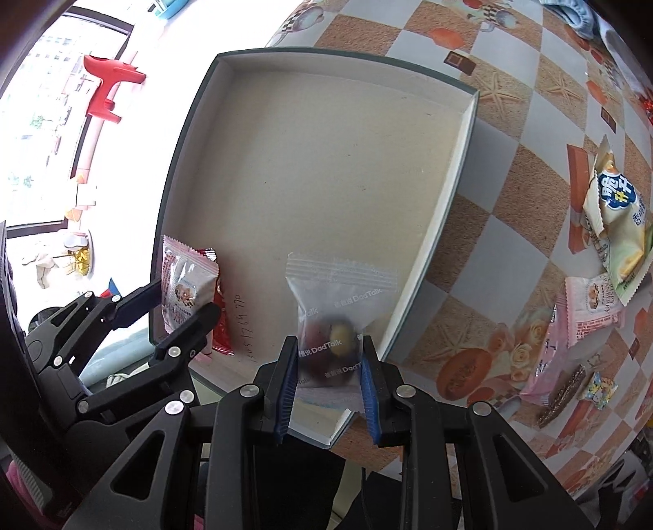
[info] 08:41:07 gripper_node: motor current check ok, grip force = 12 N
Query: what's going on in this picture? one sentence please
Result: a black gripper reaches over a shallow white box holding a few small snack packets, with more packets lying on a checked tablecloth beside it.
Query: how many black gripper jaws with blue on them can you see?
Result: two jaws
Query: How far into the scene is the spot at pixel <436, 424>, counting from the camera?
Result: about 58 millimeters
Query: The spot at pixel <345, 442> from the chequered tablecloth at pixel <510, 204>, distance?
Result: about 242 millimeters
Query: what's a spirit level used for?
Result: it's used to check whether a surface is perfectly horizontal or vertical.
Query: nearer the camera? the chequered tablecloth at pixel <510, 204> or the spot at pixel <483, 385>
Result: the chequered tablecloth at pixel <510, 204>
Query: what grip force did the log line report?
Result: the log reported a grip force of 12 N.
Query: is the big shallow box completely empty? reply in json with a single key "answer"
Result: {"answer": "no"}
